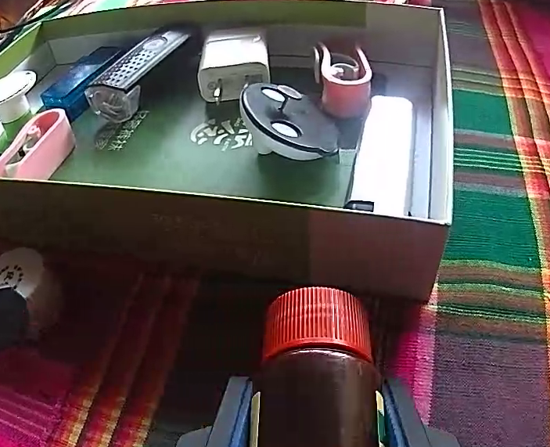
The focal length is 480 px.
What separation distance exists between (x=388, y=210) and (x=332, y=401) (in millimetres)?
76

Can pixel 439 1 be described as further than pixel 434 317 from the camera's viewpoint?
Yes

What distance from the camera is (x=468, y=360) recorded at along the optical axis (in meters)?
0.128

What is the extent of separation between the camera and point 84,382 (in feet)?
0.445

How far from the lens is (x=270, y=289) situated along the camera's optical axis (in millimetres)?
153

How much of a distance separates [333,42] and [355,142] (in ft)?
0.242

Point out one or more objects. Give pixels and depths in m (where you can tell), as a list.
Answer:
- jar (17, 278)
- brown bottle (318, 434): 0.090 m
- green box (158, 223): 0.146 m

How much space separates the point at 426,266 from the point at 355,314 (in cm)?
2.9

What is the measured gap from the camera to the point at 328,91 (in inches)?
7.95

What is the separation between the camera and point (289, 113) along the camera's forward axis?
0.605 feet

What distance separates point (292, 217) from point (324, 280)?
0.028 metres

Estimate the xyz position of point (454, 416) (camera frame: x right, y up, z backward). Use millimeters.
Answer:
(49, -52, -117)

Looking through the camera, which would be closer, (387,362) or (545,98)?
(387,362)

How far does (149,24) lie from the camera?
0.836 ft

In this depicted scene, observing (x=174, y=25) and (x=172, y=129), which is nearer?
(x=172, y=129)

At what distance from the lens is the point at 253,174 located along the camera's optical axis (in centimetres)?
18.8

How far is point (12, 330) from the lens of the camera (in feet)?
0.407

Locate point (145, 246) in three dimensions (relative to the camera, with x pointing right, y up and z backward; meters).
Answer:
(-0.044, -0.007, -0.158)
